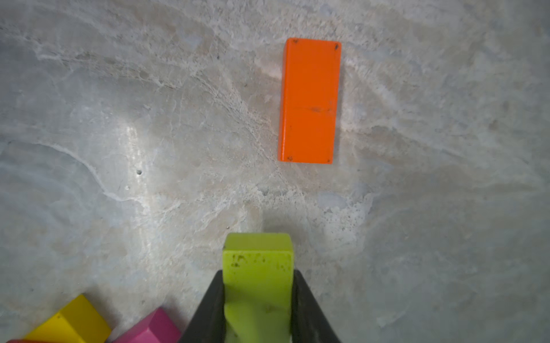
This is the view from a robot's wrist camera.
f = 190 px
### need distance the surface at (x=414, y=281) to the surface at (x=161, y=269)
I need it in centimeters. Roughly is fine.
17 cm

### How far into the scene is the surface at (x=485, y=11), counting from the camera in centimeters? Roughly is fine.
12 cm

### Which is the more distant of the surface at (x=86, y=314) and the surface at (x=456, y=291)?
the surface at (x=456, y=291)

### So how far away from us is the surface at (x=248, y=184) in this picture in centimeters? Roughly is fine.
12 cm

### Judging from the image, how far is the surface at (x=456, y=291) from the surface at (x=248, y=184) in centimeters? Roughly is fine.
16 cm

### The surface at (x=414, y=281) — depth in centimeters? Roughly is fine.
13 cm

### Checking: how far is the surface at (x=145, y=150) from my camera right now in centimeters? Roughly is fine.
11 cm

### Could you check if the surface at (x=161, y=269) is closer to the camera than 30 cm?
yes

